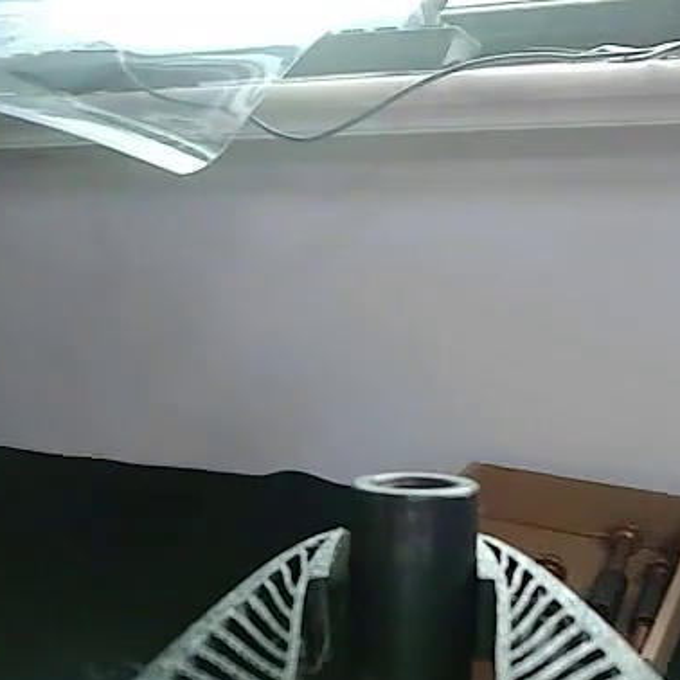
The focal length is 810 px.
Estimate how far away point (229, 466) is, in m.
0.650
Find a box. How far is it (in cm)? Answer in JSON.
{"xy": [662, 538], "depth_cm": 50.3}
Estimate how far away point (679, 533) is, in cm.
49.8
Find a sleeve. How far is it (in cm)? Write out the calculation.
Location: (411, 601)
Edge pixels: (351, 606), (475, 606)
Span in pixels = 475 - 351 = 124 px
Physical span ≈ 1.9 cm
Depth = focal length * physical span / span in pixels = 810 * 1.9 / 124 = 12.4 cm
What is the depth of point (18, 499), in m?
0.663
